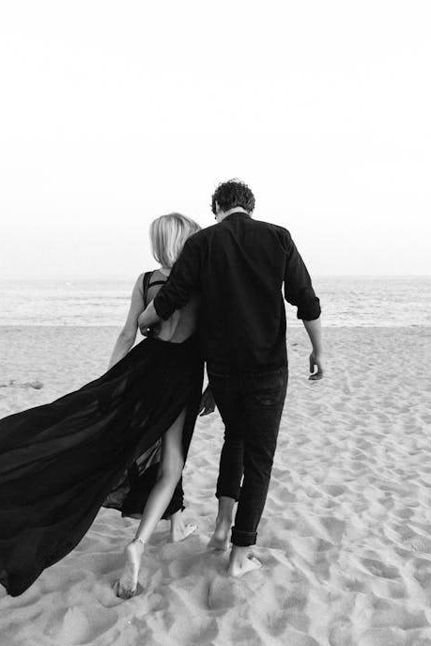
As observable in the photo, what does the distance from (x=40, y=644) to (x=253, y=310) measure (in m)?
1.71

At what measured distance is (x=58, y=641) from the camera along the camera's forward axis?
3013 millimetres

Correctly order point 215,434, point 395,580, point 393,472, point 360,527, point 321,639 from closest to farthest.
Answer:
1. point 321,639
2. point 395,580
3. point 360,527
4. point 393,472
5. point 215,434

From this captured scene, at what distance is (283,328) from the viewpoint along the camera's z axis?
3.58 m

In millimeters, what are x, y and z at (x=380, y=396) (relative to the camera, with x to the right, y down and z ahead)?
(2031, 898, 9049)

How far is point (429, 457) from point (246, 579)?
2.97 metres

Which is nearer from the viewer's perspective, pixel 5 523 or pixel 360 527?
pixel 5 523

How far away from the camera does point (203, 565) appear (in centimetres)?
379

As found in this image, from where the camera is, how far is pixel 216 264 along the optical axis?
3407 mm

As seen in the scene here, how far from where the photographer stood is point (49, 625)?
314cm

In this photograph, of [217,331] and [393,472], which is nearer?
[217,331]

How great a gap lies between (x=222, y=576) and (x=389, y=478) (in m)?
2.28

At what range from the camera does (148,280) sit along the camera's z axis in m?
3.64

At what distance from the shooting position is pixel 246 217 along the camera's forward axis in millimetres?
3503

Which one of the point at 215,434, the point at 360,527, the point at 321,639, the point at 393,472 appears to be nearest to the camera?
the point at 321,639

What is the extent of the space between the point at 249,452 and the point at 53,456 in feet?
3.14

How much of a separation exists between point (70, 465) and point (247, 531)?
932 millimetres

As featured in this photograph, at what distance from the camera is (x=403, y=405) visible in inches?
330

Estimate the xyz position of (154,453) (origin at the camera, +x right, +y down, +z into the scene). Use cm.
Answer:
(-33, 71, 390)

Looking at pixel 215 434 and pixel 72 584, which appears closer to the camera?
pixel 72 584

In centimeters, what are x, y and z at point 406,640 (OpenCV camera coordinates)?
(78, 131, 311)

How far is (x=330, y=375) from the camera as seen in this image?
429 inches

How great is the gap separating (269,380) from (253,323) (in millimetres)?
291
